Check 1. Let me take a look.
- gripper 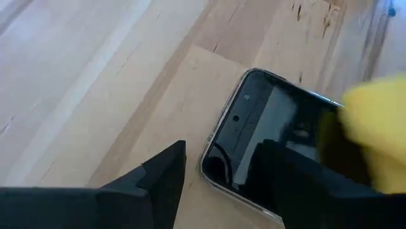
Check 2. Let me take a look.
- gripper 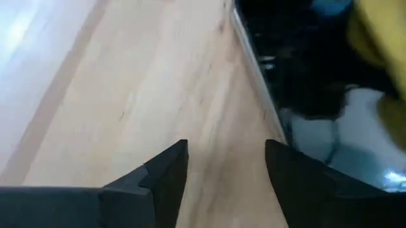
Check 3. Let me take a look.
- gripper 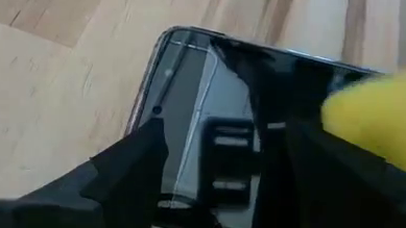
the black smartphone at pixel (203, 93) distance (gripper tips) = 1.7 cm
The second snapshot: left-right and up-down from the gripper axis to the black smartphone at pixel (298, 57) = 4.5 cm to the right, then 4.7 cm up
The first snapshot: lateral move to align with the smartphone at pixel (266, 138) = 2.2 cm to the right
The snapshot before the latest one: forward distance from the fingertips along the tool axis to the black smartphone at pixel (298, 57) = 3.0 cm
